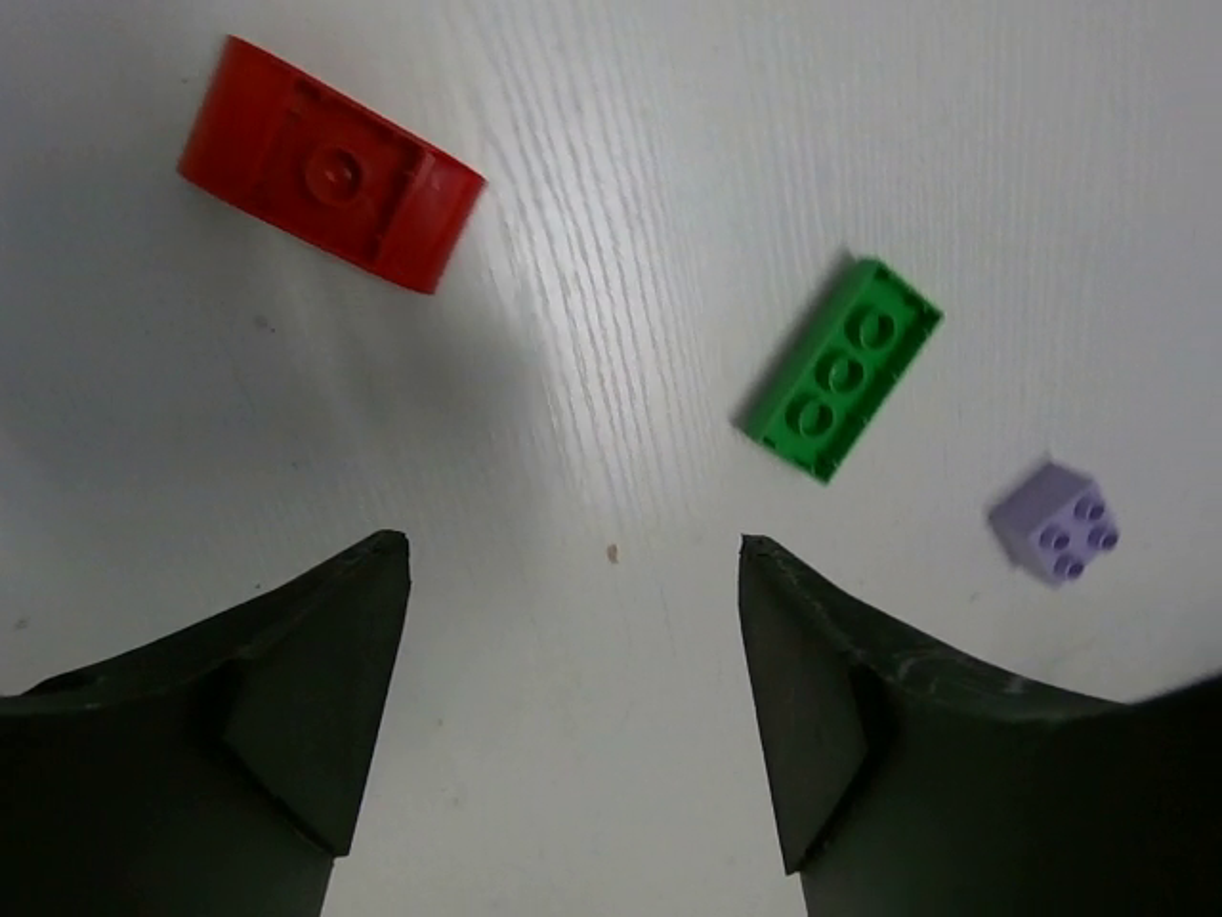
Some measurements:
- nearer the camera? the red brick at column 329, row 169 or the lavender cube
- The red brick.
- Let's figure out how wide the lavender cube is. Answer in centimeters. No need to be exact.
- Around 4 centimeters.
- Distance of the green brick at column 842, row 369 from the lens? Answer in centimeters. No need to be exact.
- Around 23 centimeters.
